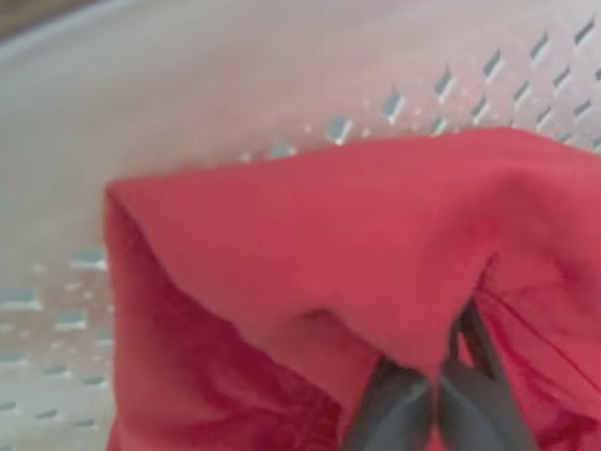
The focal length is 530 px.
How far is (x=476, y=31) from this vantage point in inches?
4.57

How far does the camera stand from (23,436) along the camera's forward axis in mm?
145

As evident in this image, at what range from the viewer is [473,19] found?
11.4 cm

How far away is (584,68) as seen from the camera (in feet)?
0.428

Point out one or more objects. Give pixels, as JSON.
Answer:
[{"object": "red garment", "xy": [409, 228]}]
